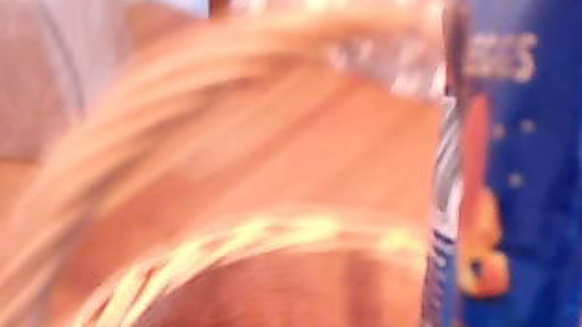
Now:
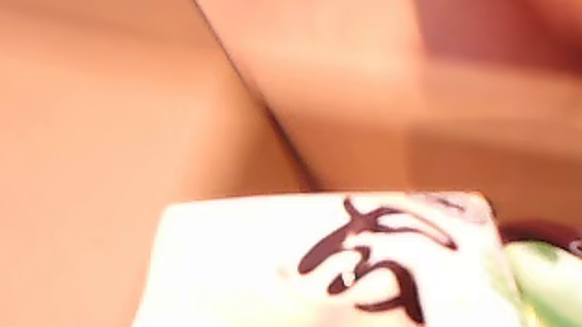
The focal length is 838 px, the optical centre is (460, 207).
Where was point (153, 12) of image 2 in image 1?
out of view
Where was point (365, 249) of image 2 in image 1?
out of view
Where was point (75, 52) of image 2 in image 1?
out of view
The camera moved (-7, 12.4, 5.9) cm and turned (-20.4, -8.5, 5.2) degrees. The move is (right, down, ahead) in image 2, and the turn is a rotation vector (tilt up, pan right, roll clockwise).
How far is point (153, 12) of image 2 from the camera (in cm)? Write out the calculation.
Match in image 1: out of view, so can't triangulate
Depth ≈ 29.4 cm
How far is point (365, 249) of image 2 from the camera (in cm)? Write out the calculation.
Match in image 1: out of view, so can't triangulate
Depth ≈ 12.0 cm
